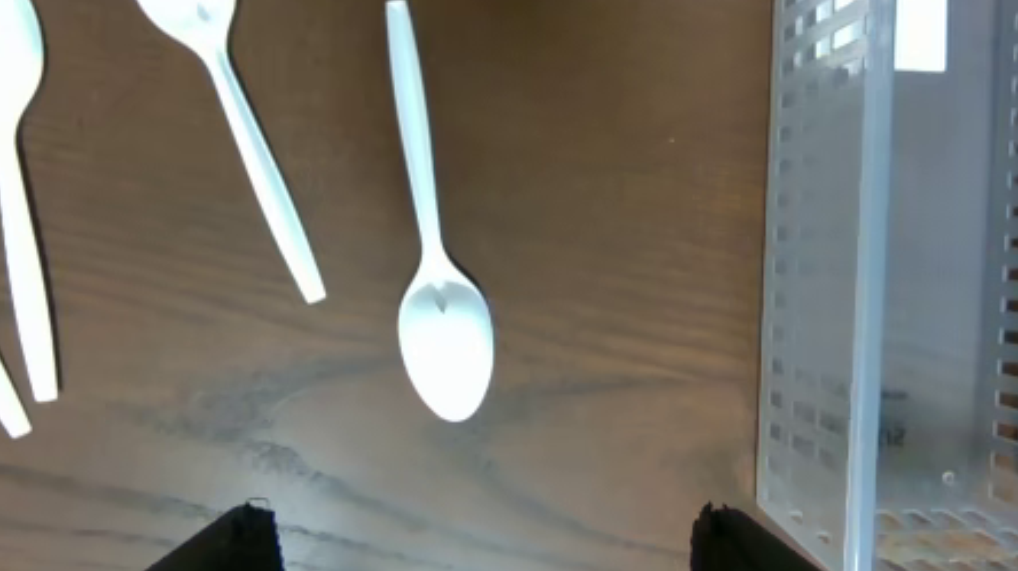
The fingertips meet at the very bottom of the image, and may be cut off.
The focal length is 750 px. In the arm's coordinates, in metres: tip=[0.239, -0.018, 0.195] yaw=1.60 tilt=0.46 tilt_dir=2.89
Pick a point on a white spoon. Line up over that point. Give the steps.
White spoon: pixel (443, 326)
Spot straight below the gripper: (406, 359)
Error right in the image ≈ 0.014 m
Error up in the image ≈ 0.014 m
Image right, in the arm's axes = (cos(yaw), sin(yaw)) = (cos(1.60), sin(1.60)) = (-0.029, 1.000)
Image up, in the arm's axes = (-sin(yaw), cos(yaw)) = (-1.000, -0.029)
Move = error right · image right + error up · image up = 0.014 · (-0.029, 1.000) + 0.014 · (-1.000, -0.029) = (-0.014, 0.014) m
Goal = tip + move = (0.239, -0.018) + (-0.014, 0.014) = (0.225, -0.004) m
Distance to move = √((-0.014)² + 0.014²) = 0.01980 m
Lined up before moving (within 0.02 m)? 0.01980 < 0.02, so yes
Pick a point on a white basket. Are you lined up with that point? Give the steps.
White basket: pixel (984, 443)
Spot straight below the gripper: (406, 359)
Error right in the image ≈ 0.253 m
Error up in the image ≈ -0.037 m
Image right, in the arm's axes = (cos(yaw), sin(yaw)) = (cos(1.60), sin(1.60)) = (-0.029, 1.000)
Image up, in the arm's axes = (-sin(yaw), cos(yaw)) = (-1.000, -0.029)
Move = error right · image right + error up · image up = 0.253 · (-0.029, 1.000) + (-0.037) · (-1.000, -0.029) = (0.030, 0.254) m
Goal = tip + move = (0.239, -0.018) + (0.030, 0.254) = (0.269, 0.236) m
Distance to move = √(0.030² + 0.254²) = 0.256 m
Lined up (within 0.02 m)? 0.256 ≥ 0.02, so no
